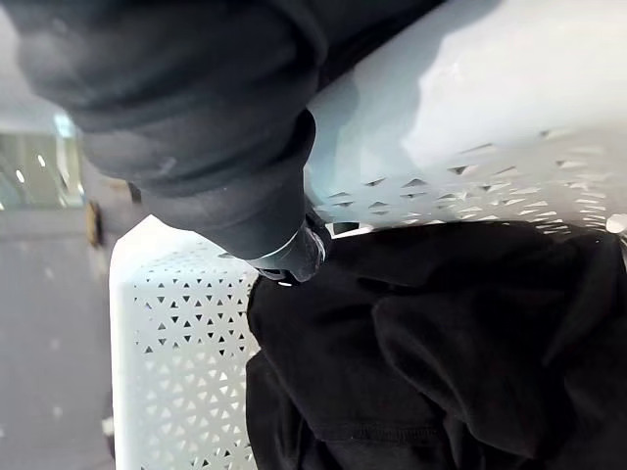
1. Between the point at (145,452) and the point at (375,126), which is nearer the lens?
point at (375,126)
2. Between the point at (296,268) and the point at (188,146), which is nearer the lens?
point at (188,146)
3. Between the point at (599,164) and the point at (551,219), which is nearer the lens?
point at (599,164)
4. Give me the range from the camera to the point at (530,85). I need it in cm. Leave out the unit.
5.1
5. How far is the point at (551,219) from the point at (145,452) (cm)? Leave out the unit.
26.6
